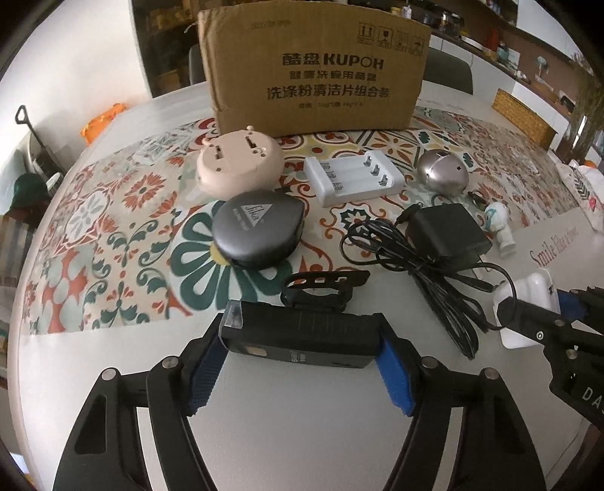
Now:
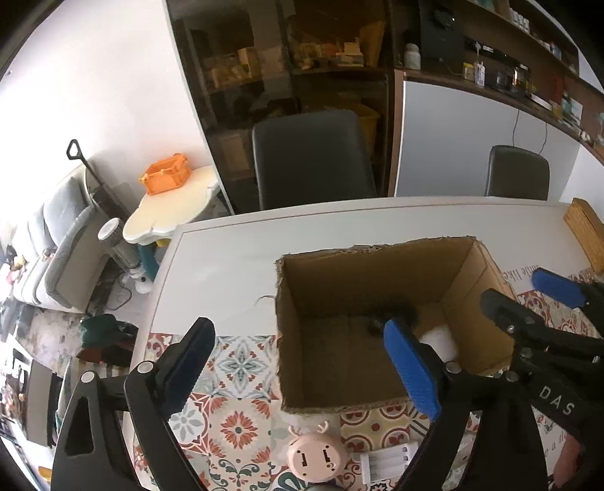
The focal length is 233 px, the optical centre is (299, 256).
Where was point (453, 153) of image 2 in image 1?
hidden
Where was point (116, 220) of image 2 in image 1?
[57, 174]
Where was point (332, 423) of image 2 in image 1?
hidden
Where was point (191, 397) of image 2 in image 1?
[100, 189]
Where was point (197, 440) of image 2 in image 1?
[91, 227]
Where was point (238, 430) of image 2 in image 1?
[142, 190]
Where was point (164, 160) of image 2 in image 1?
[105, 112]
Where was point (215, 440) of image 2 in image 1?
[112, 214]
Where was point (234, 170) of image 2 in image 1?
hidden
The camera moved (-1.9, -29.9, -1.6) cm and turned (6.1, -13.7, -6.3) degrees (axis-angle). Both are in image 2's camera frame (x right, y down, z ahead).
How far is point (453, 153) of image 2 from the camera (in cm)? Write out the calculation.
Same point in image 1: hidden, so can't triangulate
Estimated depth ≈ 79.9 cm
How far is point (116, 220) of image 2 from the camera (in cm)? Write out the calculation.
Same point in image 1: (57, 174)
Lens distortion: too large to triangulate
Estimated depth ≈ 107.7 cm
